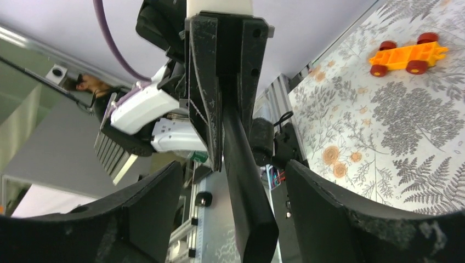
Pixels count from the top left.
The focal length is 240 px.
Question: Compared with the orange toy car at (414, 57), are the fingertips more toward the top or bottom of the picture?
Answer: bottom

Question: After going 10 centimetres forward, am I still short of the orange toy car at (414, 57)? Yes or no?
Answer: yes

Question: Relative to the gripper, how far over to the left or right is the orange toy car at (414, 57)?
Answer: right by 29.3 centimetres

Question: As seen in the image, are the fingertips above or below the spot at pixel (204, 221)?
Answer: above

